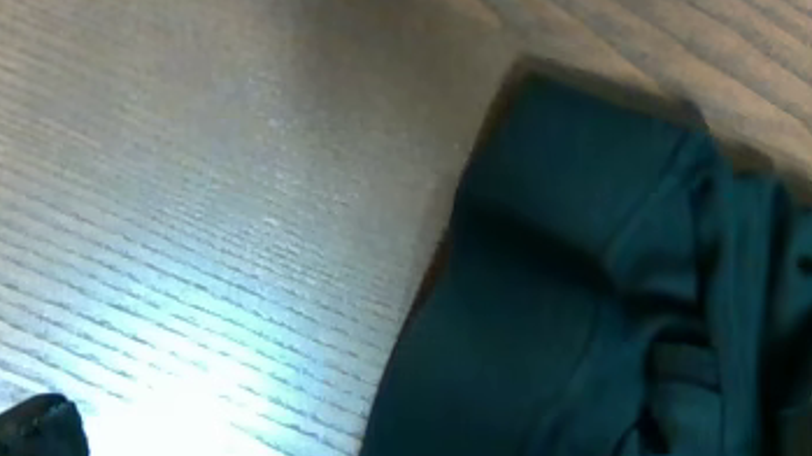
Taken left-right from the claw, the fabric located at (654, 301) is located 81 mm right.
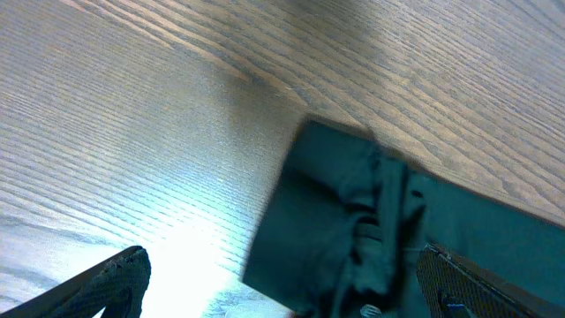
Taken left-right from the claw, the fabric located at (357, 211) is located 73 mm right.
